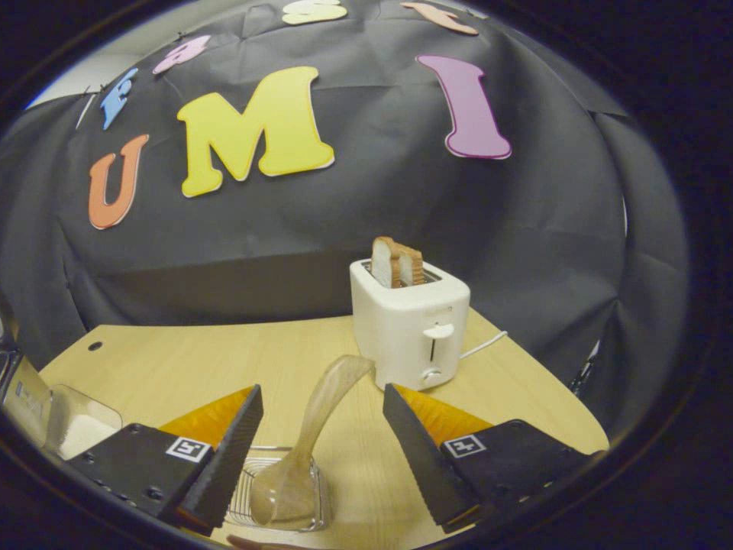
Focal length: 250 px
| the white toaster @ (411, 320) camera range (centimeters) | 27.5 |
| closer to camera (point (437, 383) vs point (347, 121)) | point (437, 383) |
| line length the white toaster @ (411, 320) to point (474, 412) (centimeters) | 16.8 |
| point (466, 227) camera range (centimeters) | 49.6 |
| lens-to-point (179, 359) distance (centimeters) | 35.8 |
